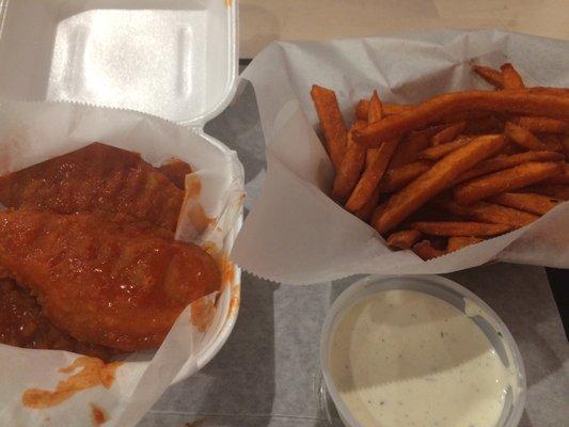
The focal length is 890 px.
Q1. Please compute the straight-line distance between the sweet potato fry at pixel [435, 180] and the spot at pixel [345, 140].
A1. Around 4.8 cm.

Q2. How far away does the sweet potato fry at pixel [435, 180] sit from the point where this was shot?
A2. The depth is 34.0 cm.

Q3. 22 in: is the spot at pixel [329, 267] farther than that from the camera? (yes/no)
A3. No.

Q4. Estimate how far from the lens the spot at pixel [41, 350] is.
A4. It's about 33.3 cm away.

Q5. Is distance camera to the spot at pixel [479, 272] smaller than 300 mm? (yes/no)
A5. No.

